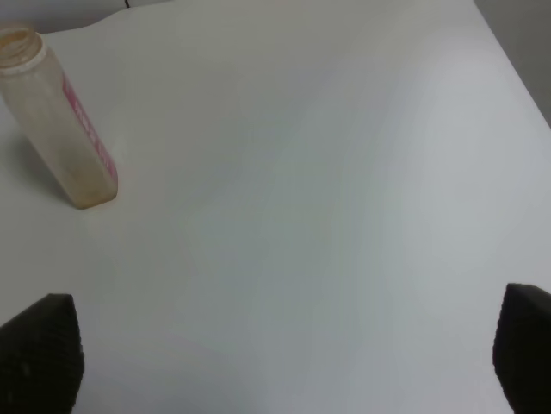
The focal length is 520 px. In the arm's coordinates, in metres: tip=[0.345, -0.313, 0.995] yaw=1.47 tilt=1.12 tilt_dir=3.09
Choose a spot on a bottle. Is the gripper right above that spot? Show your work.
Bottle: pixel (37, 90)
Spot straight below the gripper: below the image
Error right in the image ≈ -0.156 m
Error up in the image ≈ 0.225 m
Image right, in the arm's axes = (cos(yaw), sin(yaw)) = (cos(1.47), sin(1.47)) = (0.101, 0.995)
Image up, in the arm's axes = (-sin(yaw), cos(yaw)) = (-0.995, 0.101)
Move = error right · image right + error up · image up = -0.156 · (0.101, 0.995) + 0.225 · (-0.995, 0.101) = (-0.240, -0.132) m
Target = tip + move = (0.345, -0.313) + (-0.240, -0.132) = (0.105, -0.445) m
Distance to move = √((-0.240)² + (-0.132)²) = 0.274 m
Lined up (within 0.02 m)? 0.274 ≥ 0.02, so no
